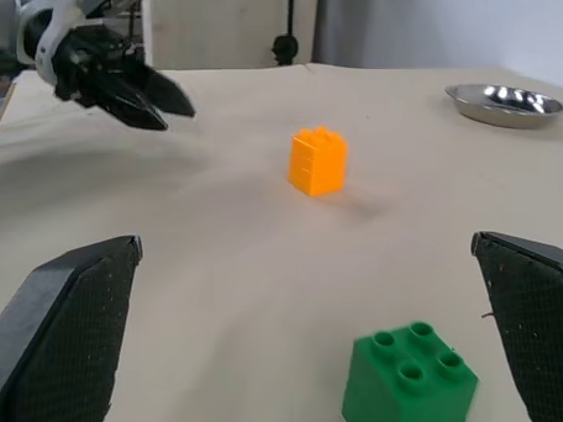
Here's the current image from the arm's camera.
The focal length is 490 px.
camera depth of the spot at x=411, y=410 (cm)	15.8
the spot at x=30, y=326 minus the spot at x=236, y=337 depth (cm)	-16.4
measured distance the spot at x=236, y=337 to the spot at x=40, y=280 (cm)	16.3
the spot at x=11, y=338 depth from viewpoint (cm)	6.3
